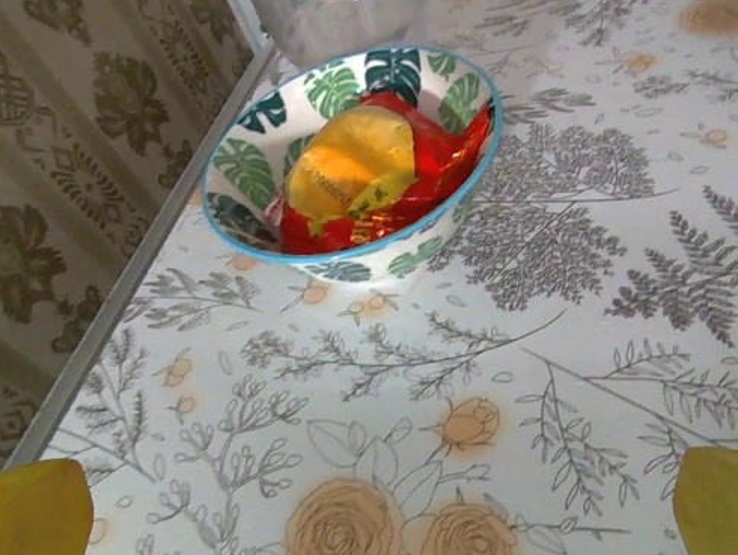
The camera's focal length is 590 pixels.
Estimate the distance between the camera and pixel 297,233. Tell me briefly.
Somewhere near 23.3 centimeters.
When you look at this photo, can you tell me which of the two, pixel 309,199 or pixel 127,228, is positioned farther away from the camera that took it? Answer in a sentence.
That would be pixel 127,228.
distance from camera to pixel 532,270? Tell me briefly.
Approximately 23.1 centimeters.
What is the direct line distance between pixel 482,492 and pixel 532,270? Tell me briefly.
~8.9 centimeters
